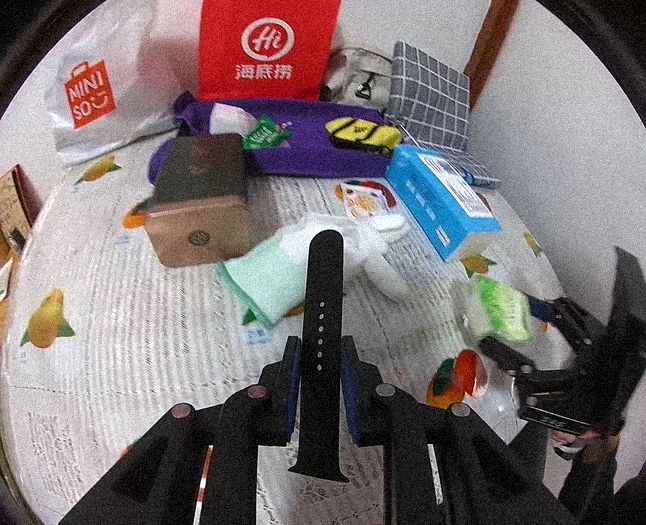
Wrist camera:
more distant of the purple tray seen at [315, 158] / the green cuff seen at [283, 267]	the purple tray
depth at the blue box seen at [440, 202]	24.2 cm
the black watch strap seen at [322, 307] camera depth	12.7 cm
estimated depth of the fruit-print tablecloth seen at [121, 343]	14.2 cm
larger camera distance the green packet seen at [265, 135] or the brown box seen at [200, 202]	the green packet
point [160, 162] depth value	21.3 cm
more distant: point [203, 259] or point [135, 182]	point [135, 182]
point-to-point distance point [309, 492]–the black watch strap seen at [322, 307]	12.7 cm
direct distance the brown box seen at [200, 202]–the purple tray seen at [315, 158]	16.6 cm
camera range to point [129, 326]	15.1 cm
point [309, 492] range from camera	12.0 cm
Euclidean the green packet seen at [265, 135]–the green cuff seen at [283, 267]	22.0 cm
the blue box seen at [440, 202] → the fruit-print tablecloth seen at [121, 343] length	33.2 cm
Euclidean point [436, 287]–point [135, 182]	37.4 cm
